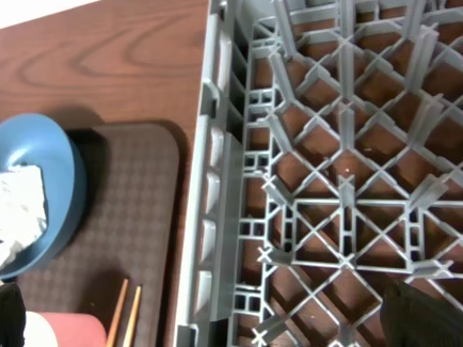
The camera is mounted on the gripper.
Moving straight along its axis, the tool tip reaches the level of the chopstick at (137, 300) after 20.8 cm.
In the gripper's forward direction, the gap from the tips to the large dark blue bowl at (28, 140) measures 37.3 cm.
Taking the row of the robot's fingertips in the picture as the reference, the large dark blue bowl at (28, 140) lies above it.
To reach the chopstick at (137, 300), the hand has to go left.
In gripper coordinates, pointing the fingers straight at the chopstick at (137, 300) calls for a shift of 7.4 cm left and 19.1 cm down.
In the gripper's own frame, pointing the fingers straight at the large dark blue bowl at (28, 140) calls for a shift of 24.2 cm left and 6.7 cm down.
